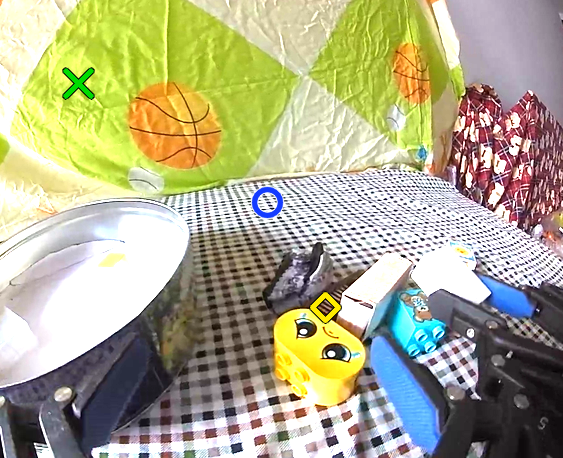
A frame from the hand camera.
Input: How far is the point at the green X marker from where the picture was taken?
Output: 30.1 cm
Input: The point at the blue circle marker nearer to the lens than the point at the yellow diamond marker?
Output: no
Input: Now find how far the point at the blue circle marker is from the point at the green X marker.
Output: 38.4 cm
